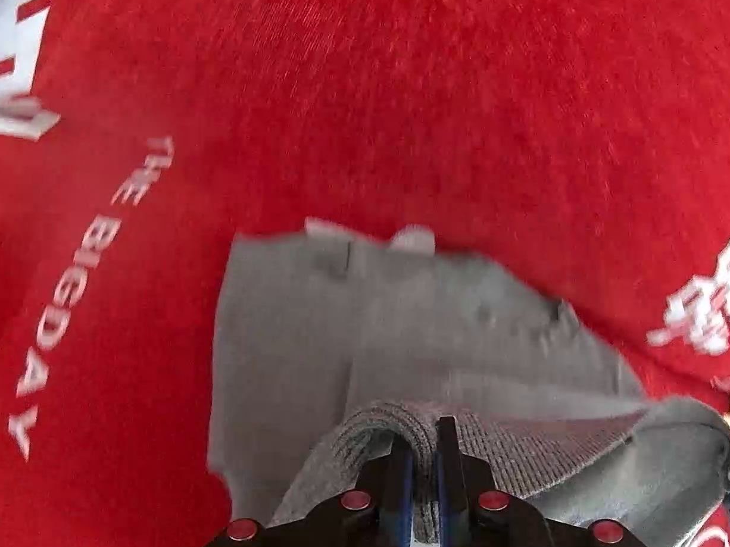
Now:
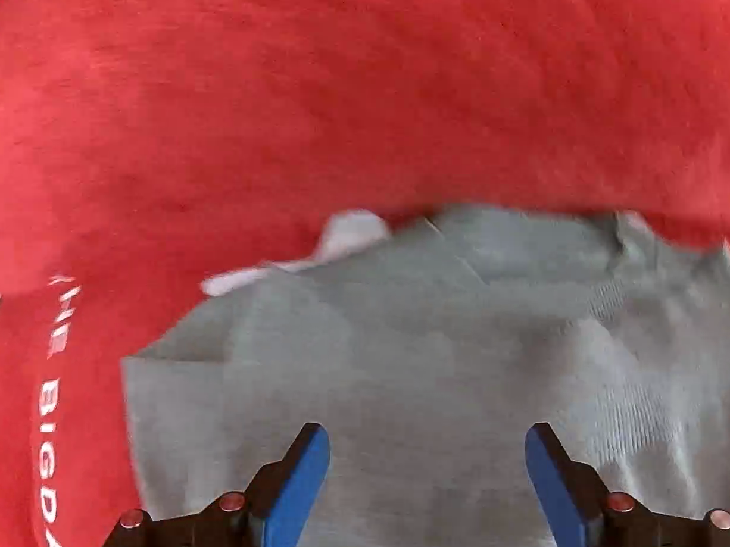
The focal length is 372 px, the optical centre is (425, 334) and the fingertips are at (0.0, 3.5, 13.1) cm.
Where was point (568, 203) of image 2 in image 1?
[540, 281]
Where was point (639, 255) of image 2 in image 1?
[568, 329]
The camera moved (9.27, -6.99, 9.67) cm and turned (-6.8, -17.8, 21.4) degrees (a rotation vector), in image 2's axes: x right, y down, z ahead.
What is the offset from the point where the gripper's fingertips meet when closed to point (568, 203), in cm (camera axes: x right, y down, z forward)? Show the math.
In image 1: (540, 281)
Lens distortion: too large to triangulate
Estimated depth: about 19.8 cm
Right of the camera: about 8.5 cm
Down from the camera: about -7.8 cm
Offset = (right, down, depth) - fingertips = (8.5, -7.8, 19.8) - (0.0, 3.5, 13.1) = (8.5, -11.3, 6.7) cm
Between the fingers? no
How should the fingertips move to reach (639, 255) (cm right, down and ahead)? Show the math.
In image 1: (568, 329)
Lens distortion: large, but it mostly cancels out here
Without the rotation = (568, 329) rotated by (6.8, 17.8, -21.4) degrees = (701, 192)
Disparity in y = 192 - 255 = -63 px
Pixels from centre = 192 - 334 = -142 px
Depth = (focal length * move down - pixels from centre * move ahead) / disparity = (372 * (-6.99) - (-142) * 9.67) / (-63) = (-2600.28 - (-1373.14)) / (-63) = -1227.14 / (-63) = 19.5 cm
Right of the camera: about 13.0 cm
Down from the camera: about -4.8 cm
Offset = (right, down, depth) - fingertips = (13.0, -4.8, 19.5) - (0.0, 3.5, 13.1) = (13.0, -8.3, 6.4) cm
Between the fingers? no
